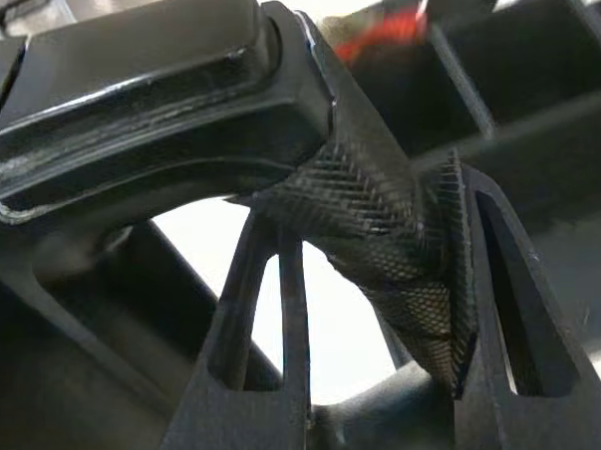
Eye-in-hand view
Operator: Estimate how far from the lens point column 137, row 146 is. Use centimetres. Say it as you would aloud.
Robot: Eight centimetres
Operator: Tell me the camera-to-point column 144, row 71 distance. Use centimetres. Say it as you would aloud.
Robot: Eight centimetres
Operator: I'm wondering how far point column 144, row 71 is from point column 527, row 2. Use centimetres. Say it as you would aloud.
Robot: Thirty-two centimetres
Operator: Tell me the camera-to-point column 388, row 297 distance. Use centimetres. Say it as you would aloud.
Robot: Eleven centimetres
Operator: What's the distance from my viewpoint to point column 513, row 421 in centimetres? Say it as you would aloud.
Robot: Seven centimetres
